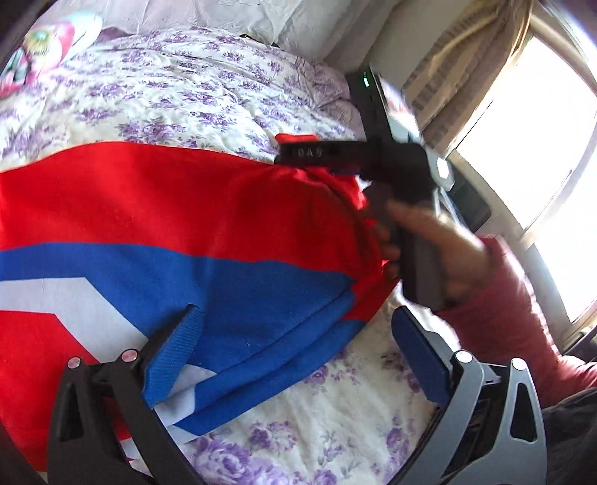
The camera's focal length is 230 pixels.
Length of the straight line joining the spot at (311, 231) and the spot at (148, 363) (cm)? Leave out the unit.
13.8

Is the spot at (330, 215) at less than 30 centimetres from the camera?
Yes

Relative to the camera, is the spot at (311, 231) nearer than the spot at (148, 363)?
No

the depth at the spot at (233, 112) (cm)? Leave out the unit.
30.7

Does the camera see the spot at (132, 129) from a shorter distance than the spot at (368, 356)?
No

Checking: how far is the spot at (368, 356) from the spot at (330, 215) (cm)? Leave out the unit.
11.0

Distance of the spot at (430, 252) relative to the spot at (132, 129) (cm)? Leave out the unit.
28.7

What's the depth of the spot at (430, 252) in this frame (cm)? Leave out the unit.
13.9

